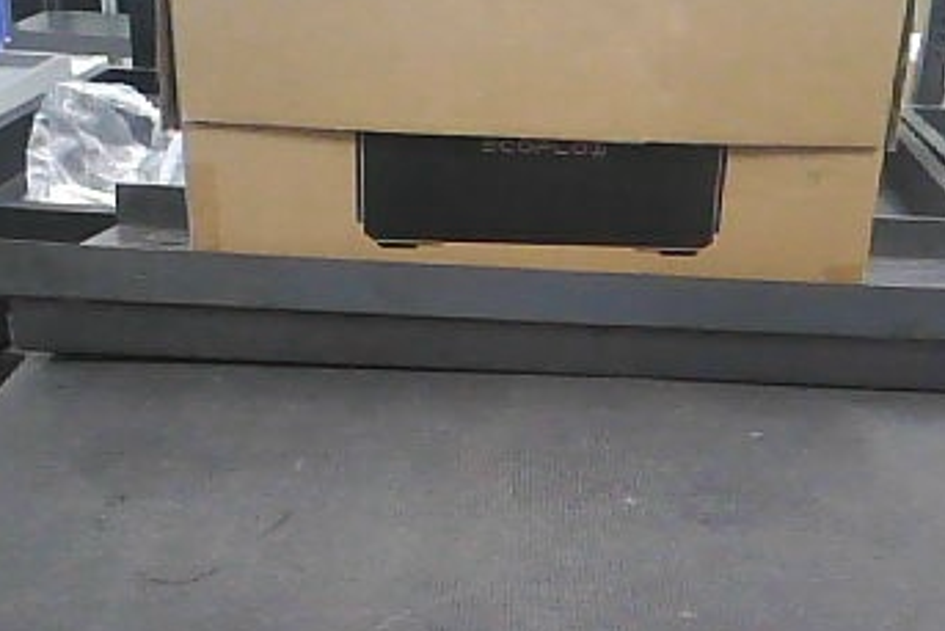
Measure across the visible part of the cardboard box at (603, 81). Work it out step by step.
Actual span ≈ 45.6 cm
Edge pixels: (174, 64), (895, 94)
Span in the image = √((895 - 174)² + (94 - 64)²) = 722 px
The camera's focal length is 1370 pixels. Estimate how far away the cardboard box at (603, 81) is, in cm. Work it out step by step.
Distance from the camera = focal length · actual span / span in the image = 1370 · 45.6 / 722 = 86.5 cm
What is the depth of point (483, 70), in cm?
86.0
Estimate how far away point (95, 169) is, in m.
1.406
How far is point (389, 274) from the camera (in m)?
0.894
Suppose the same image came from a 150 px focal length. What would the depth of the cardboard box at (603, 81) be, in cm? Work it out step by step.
Distance from the camera = focal length · actual span / span in the image = 150 · 45.6 / 722 = 9.5 cm
